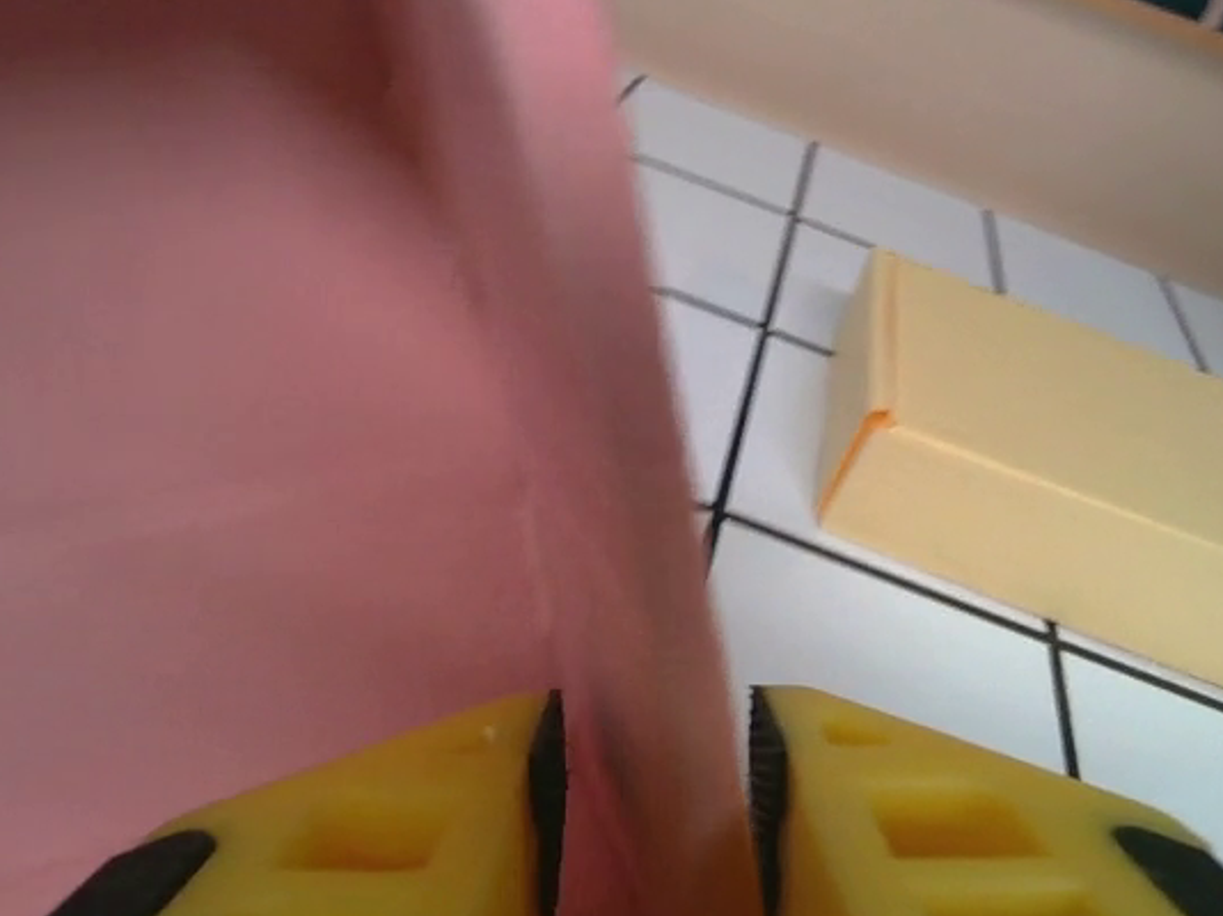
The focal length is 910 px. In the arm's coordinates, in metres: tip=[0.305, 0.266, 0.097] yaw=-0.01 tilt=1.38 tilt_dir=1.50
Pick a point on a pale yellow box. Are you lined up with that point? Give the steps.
Pale yellow box: pixel (1121, 493)
Going straight down, the gripper lands: below the image
Gap right in the image ≈ 0.142 m
Gap up in the image ≈ 0.120 m
Image right, in the arm's axes = (cos(yaw), sin(yaw)) = (cos(-0.01), sin(-0.01)) = (1.000, -0.010)
Image up, in the arm's axes = (-sin(yaw), cos(yaw)) = (0.010, 1.000)
Move = gap right × image right + gap up × image up = 0.142 × (1.000, -0.010) + 0.120 × (0.010, 1.000) = (0.143, 0.119) m
Target = tip + move = (0.305, 0.266) + (0.143, 0.119) = (0.448, 0.385) m
Distance to move = √(0.143² + 0.119²) = 0.186 m
Lined up (within 0.02 m)? 0.186 ≥ 0.02, so no
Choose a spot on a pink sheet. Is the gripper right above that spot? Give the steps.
Pink sheet: pixel (296, 466)
Going straight down, the gripper lands: below the image
Gap right in the image ≈ -0.049 m
Gap up in the image ≈ 0.048 m
Image right, in the arm's axes = (cos(yaw), sin(yaw)) = (cos(-0.01), sin(-0.01)) = (1.000, -0.010)
Image up, in the arm's axes = (-sin(yaw), cos(yaw)) = (0.010, 1.000)
Move = gap right × image right + gap up × image up = -0.049 × (1.000, -0.010) + 0.048 × (0.010, 1.000) = (-0.049, 0.048) m
Target = tip + move = (0.305, 0.266) + (-0.049, 0.048) = (0.256, 0.314) m
Distance to move = √((-0.049)² + 0.048²) = 0.069 m
Lined up (within 0.02 m)? 0.069 ≥ 0.02, so no
